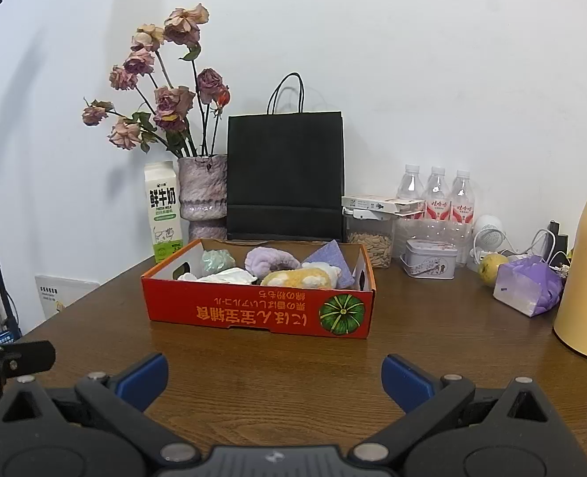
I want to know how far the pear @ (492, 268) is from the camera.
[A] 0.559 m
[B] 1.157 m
[A] 0.559 m
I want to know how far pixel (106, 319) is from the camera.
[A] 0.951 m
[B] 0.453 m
[B] 0.453 m
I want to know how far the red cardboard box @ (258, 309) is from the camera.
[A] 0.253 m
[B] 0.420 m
[B] 0.420 m
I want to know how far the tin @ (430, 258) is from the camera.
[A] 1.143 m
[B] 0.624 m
[B] 0.624 m
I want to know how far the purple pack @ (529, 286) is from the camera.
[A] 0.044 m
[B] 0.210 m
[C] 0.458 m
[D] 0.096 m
[C] 0.458 m
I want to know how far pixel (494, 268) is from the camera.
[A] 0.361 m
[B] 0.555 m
[B] 0.555 m
